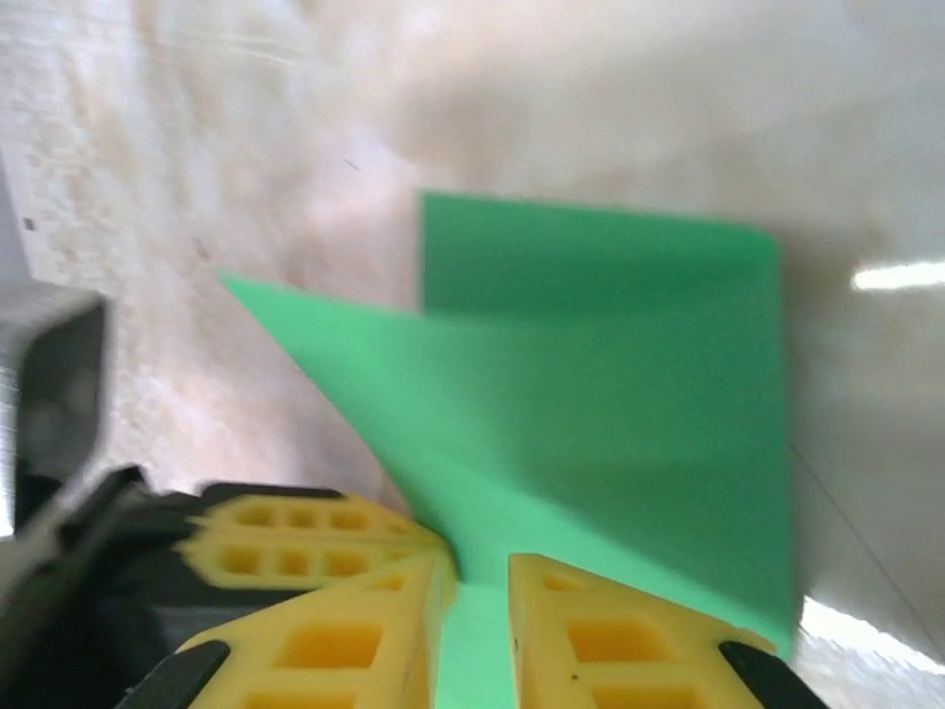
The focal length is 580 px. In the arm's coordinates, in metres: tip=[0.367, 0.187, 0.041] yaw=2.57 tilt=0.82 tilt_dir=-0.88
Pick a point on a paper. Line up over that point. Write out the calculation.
Paper: at (620, 384)
Going straight down, the gripper lands at: (597, 509)
Error right in the picture ≈ 0.004 m
Error up in the picture ≈ 0.027 m
Picture right, in the arm's axes = (cos(yaw), sin(yaw)) = (cos(2.57), sin(2.57)) = (-0.841, 0.541)
Picture up, in the arm's axes = (-sin(yaw), cos(yaw)) = (-0.541, -0.841)
Move = error right × picture right + error up × picture up = 0.004 × (-0.841, 0.541) + 0.027 × (-0.541, -0.841) = (-0.018, -0.021) m
New position = tip + move = (0.367, 0.187) + (-0.018, -0.021) = (0.349, 0.166) m
Distance to move = √((-0.018)² + (-0.021)²) = 0.028 m
Lined up before moving (within 0.02 m)? 0.028 ≥ 0.02, so no
